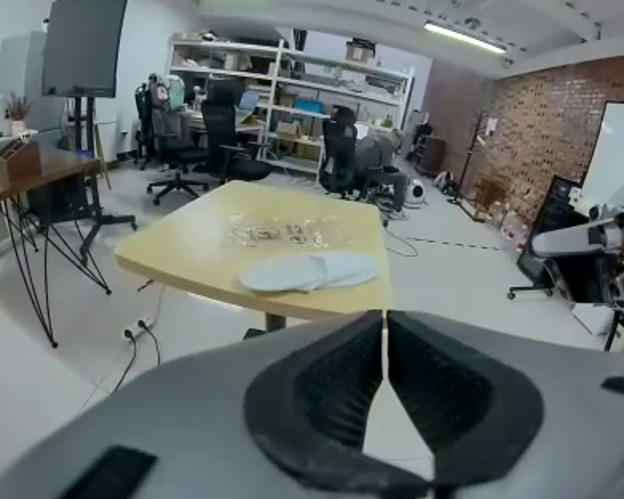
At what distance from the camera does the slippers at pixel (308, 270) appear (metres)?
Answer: The depth is 0.497 metres.
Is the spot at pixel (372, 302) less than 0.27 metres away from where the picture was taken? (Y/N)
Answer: N
